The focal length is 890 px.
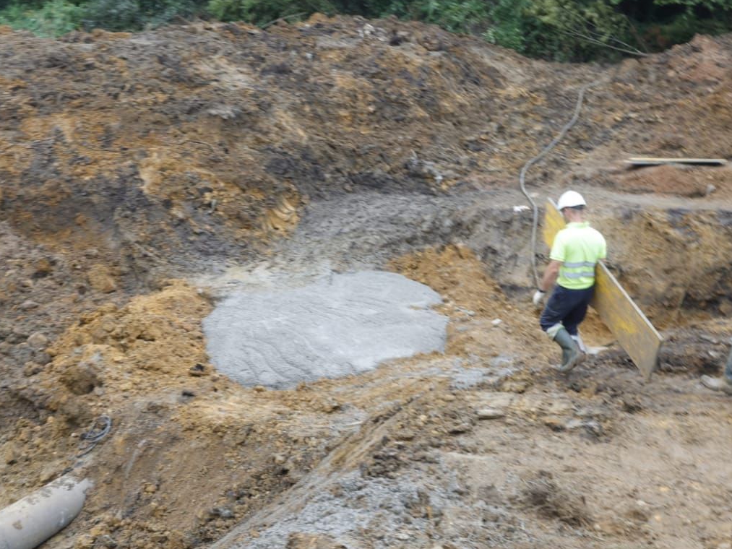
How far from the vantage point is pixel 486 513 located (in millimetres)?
4862

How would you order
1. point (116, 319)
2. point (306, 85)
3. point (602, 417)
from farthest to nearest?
point (306, 85) → point (116, 319) → point (602, 417)

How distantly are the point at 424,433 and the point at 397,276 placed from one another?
3784mm

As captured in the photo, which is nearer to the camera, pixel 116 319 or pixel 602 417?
pixel 602 417

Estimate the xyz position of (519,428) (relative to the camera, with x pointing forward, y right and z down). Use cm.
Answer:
(605, 104, 105)

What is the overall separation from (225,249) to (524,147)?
451 centimetres

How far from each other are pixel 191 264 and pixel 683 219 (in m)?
5.22

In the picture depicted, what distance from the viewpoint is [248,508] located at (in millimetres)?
6000

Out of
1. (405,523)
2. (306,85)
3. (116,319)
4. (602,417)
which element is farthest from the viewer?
(306,85)

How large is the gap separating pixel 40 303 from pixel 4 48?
424cm

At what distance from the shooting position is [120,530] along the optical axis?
20.7 feet

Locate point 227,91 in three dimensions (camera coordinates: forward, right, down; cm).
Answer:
(1114, -173, -228)

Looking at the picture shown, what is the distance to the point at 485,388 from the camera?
275 inches

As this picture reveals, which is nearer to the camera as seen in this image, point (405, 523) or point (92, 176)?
point (405, 523)

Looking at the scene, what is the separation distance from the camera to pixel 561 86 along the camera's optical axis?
1336cm

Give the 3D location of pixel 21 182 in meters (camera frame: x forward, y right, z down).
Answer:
(9.42, -3.69, -0.99)

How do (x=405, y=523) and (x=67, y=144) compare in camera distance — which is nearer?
(x=405, y=523)

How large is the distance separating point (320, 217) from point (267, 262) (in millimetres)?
1132

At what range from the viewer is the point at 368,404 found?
696 cm

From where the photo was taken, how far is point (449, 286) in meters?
9.48

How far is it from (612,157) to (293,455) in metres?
6.96

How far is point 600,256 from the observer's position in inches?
278

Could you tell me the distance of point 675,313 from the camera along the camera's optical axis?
926 centimetres
